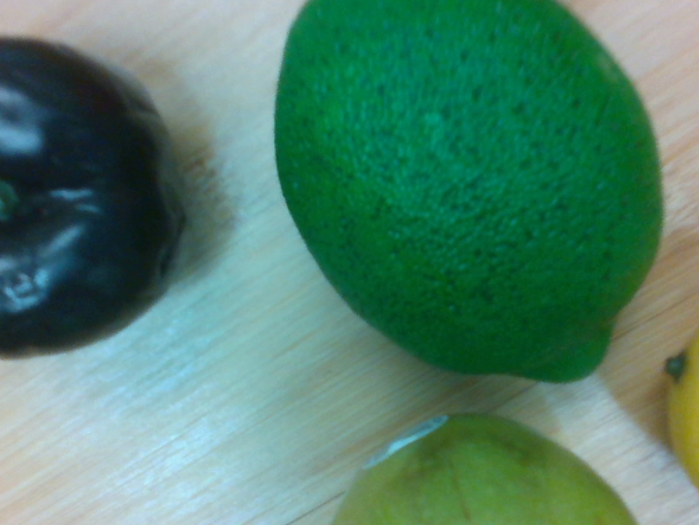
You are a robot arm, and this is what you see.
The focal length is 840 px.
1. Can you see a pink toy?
No.
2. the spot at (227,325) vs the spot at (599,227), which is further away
The spot at (227,325).
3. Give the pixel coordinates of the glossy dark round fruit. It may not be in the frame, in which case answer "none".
(17,197)
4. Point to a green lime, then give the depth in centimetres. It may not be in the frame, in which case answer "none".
(469,165), 14.2 cm
